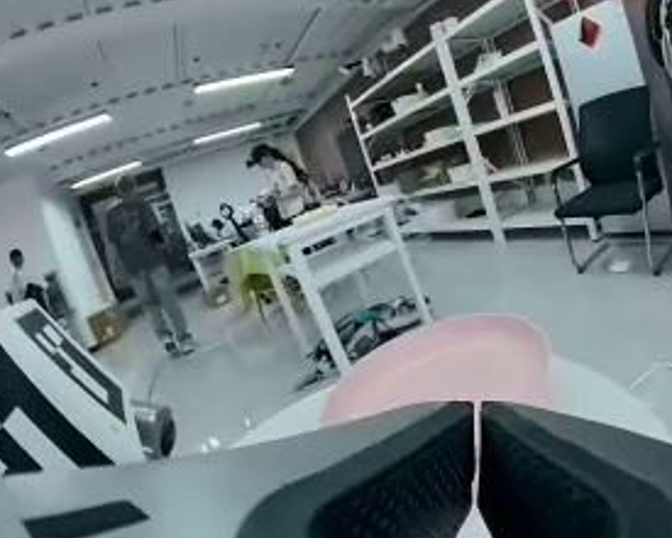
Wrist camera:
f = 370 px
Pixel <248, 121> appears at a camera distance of 5.52 metres.
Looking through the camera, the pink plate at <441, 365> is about 0.43 metres away.
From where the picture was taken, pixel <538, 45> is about 1.79 metres away.
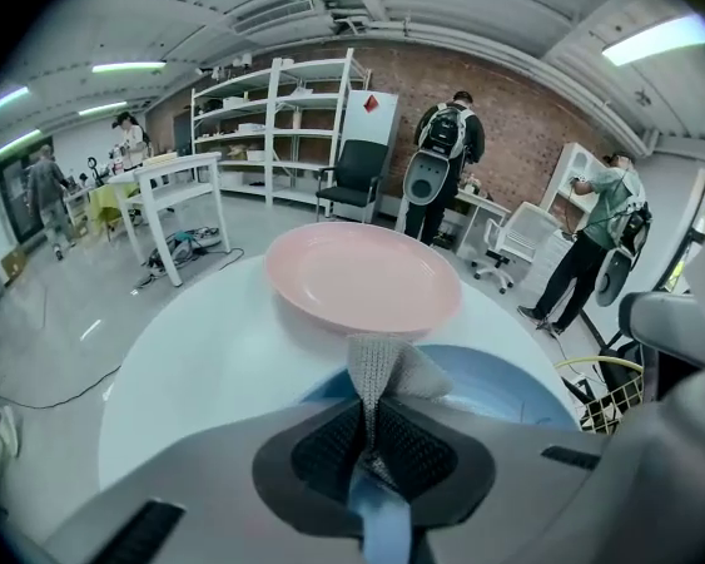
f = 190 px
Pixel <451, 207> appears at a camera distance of 2.18 metres.
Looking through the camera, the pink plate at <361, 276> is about 0.27 metres away.
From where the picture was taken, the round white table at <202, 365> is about 0.13 metres away.
